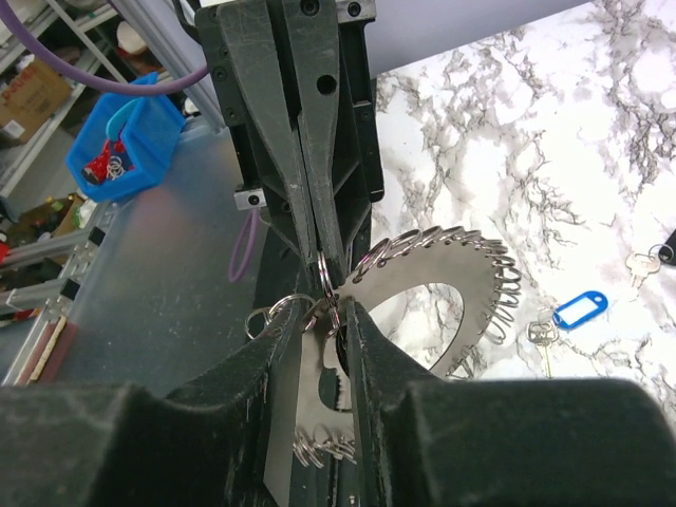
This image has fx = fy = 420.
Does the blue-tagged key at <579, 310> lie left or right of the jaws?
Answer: Hmm, right.
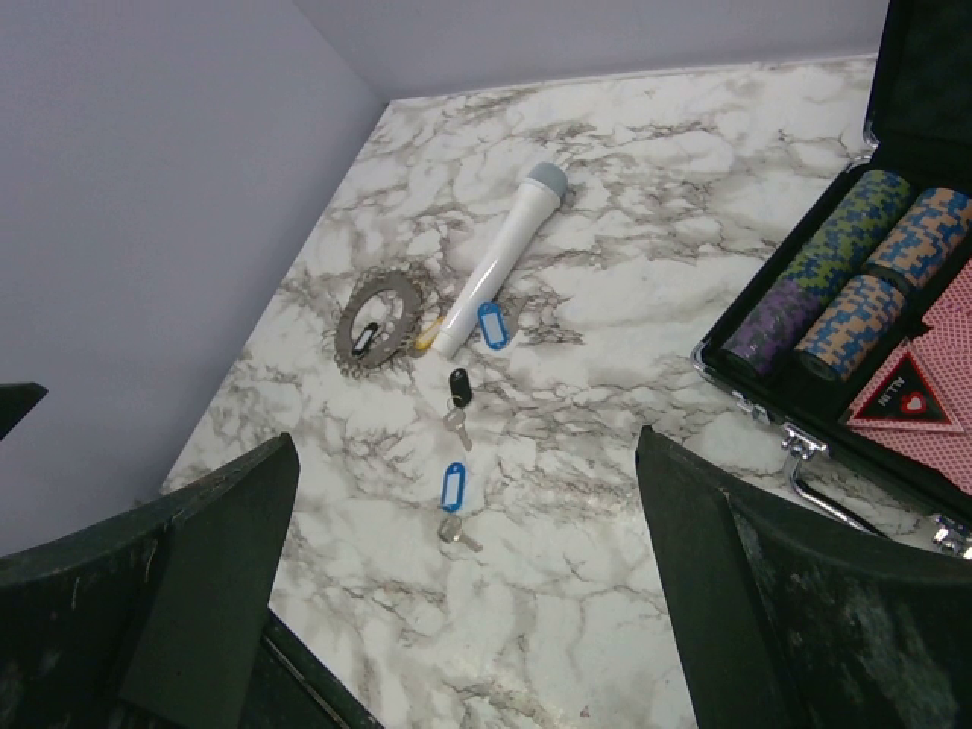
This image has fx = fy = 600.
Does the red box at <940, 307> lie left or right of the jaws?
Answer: Hmm, right.
